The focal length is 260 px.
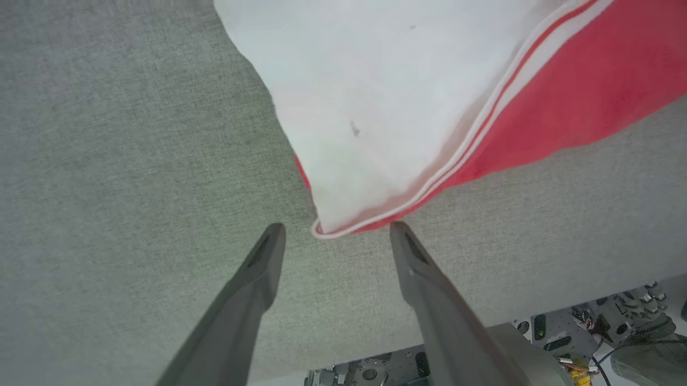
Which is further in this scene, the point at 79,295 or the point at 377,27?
the point at 79,295

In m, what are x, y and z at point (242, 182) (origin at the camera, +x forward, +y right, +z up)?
(0.136, -0.052, 0.002)

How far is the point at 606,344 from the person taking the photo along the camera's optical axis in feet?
1.47

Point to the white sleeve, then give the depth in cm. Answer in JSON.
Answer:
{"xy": [375, 108], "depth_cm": 12.0}

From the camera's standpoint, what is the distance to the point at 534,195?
0.478 feet

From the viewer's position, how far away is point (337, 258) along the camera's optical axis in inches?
6.10

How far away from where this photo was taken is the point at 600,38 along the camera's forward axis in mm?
117

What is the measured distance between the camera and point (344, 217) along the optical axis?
136 mm

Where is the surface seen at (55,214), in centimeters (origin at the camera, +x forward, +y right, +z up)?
(13.6, -15.7, -1.6)

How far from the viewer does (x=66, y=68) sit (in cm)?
11.8

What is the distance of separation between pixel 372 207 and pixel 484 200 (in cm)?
6.4

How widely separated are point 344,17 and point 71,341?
0.26 metres

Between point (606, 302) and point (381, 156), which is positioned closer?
point (381, 156)

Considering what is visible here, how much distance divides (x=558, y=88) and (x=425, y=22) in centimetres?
7.3

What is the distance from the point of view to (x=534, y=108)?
12.6 cm

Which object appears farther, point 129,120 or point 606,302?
point 606,302

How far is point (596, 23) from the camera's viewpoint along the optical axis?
4.53 inches

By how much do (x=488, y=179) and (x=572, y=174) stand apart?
0.05m
